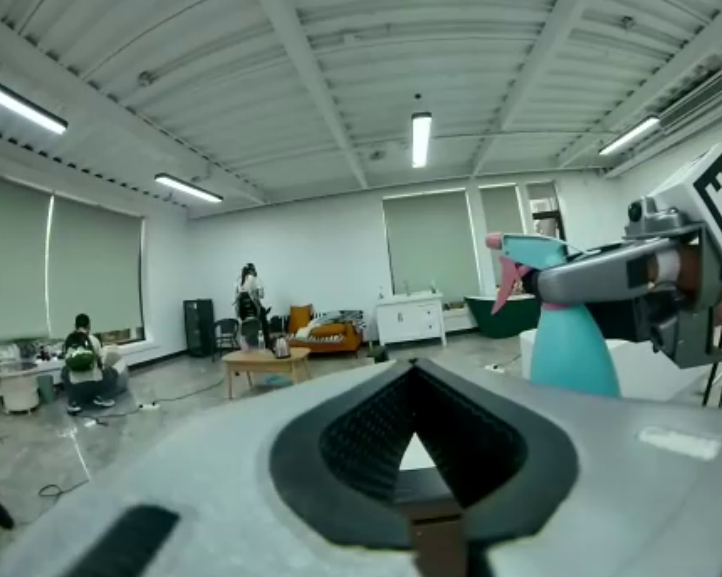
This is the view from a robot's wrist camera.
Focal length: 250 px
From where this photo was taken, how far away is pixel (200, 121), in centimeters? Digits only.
214.2
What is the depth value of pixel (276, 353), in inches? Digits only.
104.1
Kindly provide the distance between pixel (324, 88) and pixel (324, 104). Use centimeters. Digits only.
15.1
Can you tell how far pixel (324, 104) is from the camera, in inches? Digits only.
74.9
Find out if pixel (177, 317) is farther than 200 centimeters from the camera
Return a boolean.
true
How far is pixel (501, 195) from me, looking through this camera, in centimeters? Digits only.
395.6
